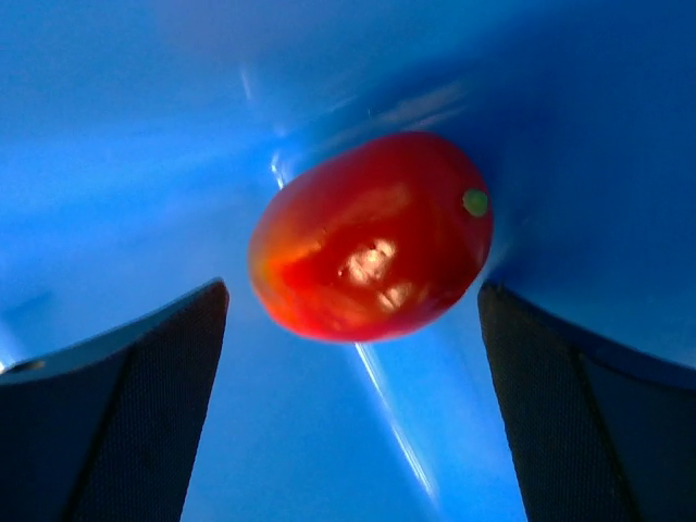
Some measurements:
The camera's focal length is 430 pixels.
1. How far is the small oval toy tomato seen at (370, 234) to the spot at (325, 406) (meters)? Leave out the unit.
0.129
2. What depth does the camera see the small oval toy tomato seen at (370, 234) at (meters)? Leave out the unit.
0.118
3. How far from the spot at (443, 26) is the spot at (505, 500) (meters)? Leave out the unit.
0.211
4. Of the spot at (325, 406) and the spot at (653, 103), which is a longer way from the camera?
spot at (325, 406)
